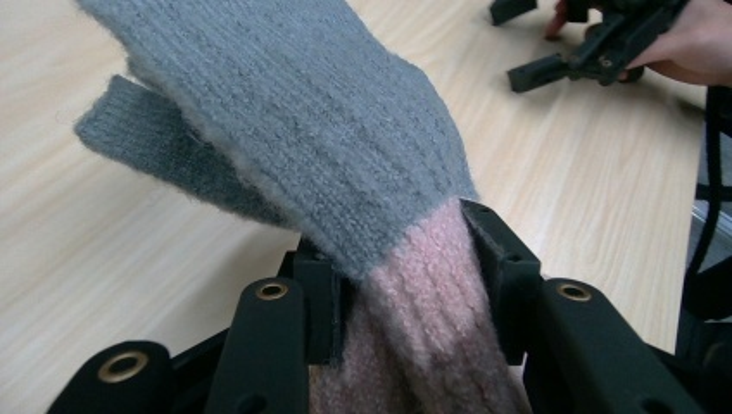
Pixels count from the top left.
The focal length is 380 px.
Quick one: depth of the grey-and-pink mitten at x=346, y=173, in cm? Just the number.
8
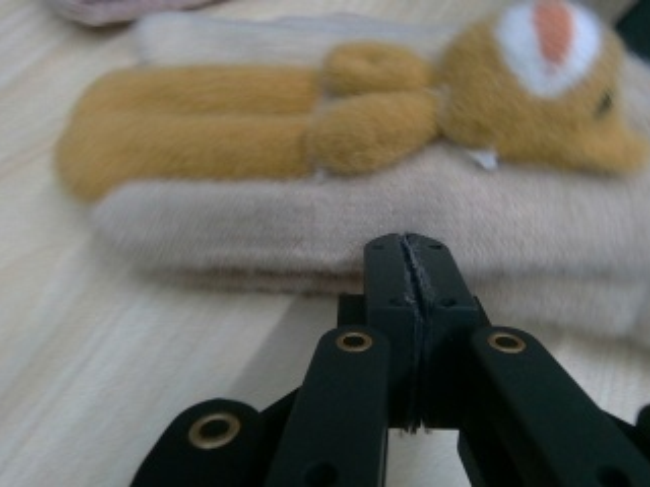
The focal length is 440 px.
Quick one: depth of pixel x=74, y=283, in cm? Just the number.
12
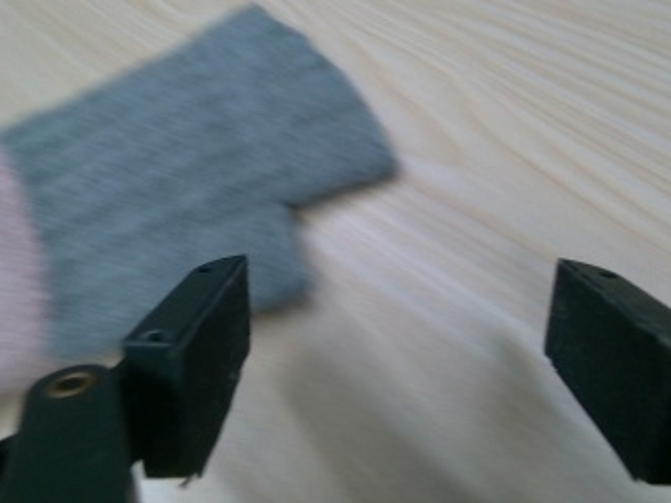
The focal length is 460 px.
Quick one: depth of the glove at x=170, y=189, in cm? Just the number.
14
